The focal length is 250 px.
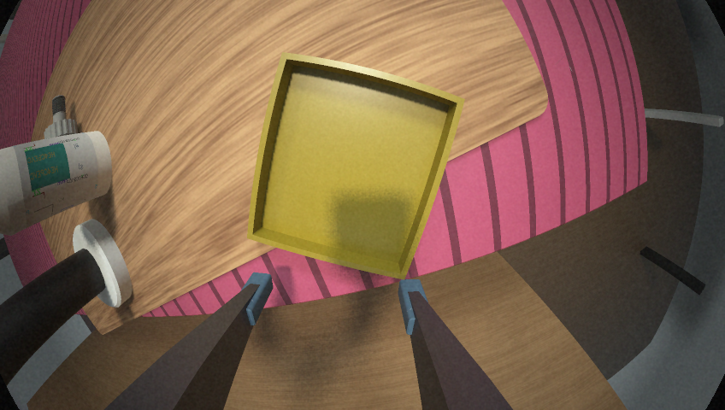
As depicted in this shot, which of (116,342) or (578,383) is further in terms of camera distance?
(116,342)

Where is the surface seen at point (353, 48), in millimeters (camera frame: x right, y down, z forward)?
(-4, -76, 105)

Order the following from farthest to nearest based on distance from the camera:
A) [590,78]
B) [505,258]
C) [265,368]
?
1. [505,258]
2. [265,368]
3. [590,78]

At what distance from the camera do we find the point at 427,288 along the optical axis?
569 mm

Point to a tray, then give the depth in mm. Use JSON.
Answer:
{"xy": [350, 163], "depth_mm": 118}

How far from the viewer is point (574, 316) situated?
134.0 centimetres

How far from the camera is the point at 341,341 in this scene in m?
0.48

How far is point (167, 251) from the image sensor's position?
14.0 cm

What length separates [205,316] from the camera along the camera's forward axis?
2.263ft

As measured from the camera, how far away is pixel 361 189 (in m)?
0.12

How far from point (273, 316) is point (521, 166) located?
0.70m

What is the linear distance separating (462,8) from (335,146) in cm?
10.2

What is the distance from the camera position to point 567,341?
27.3 centimetres

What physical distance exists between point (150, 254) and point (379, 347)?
0.43m

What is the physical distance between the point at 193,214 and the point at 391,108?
0.13 metres

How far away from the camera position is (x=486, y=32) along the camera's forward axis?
9.8 cm

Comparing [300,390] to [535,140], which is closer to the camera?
[535,140]

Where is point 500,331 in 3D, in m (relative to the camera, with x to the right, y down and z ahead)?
(0.252, 0.232, 0.365)
